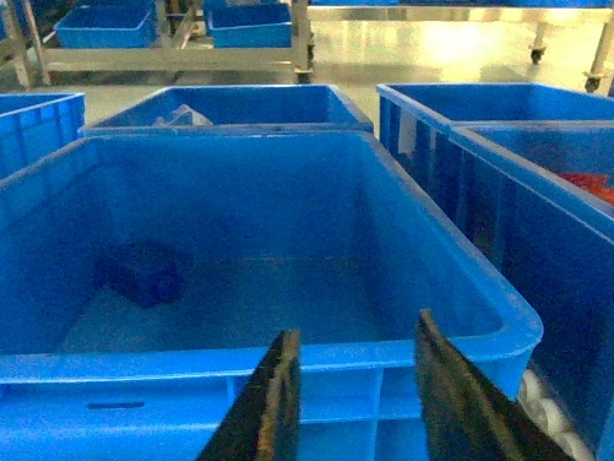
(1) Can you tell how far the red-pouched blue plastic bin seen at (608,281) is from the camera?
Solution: 30.2 centimetres.
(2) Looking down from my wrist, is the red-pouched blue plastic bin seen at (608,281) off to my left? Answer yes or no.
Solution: No.
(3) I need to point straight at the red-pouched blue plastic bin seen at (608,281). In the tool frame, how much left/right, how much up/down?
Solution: 17.3 centimetres right; 10.7 centimetres down.
